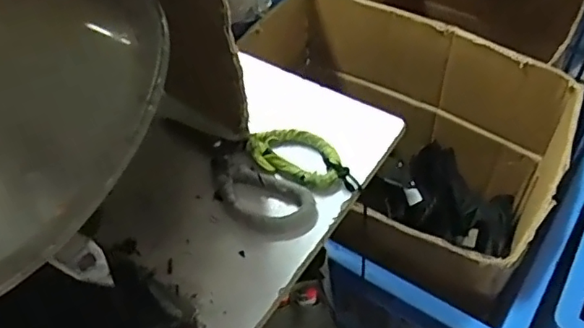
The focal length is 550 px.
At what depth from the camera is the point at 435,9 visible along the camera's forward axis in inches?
50.53

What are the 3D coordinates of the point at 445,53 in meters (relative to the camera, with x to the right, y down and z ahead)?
(0.252, -0.182, 0.893)

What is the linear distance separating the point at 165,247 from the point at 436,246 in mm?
313

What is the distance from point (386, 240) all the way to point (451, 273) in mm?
85

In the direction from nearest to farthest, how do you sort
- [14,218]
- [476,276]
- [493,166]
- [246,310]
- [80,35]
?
1. [14,218]
2. [80,35]
3. [246,310]
4. [476,276]
5. [493,166]

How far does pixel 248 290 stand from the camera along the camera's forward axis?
0.442m

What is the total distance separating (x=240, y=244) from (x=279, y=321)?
0.257 m

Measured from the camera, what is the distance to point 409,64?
37.45 inches

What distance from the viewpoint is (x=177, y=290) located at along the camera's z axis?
0.444 metres

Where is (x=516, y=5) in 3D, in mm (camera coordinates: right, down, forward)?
(484, -342, 1171)

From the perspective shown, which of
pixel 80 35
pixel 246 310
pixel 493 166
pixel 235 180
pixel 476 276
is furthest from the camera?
pixel 493 166

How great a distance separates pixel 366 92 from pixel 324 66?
0.092 metres

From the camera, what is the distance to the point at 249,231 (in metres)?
0.473

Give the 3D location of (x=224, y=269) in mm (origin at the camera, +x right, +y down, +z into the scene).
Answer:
(-55, 87, 454)

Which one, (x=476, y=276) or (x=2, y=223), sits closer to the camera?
(x=2, y=223)

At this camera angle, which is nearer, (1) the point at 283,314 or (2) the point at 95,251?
(2) the point at 95,251

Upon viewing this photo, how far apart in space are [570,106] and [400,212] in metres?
0.300

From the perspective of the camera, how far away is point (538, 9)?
1.121m

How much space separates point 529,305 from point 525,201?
1.106 ft

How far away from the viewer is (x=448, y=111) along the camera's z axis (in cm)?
96.7

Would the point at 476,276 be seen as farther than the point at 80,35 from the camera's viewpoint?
Yes

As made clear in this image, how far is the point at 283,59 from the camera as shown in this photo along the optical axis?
90.5 cm

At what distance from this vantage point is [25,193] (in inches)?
9.81
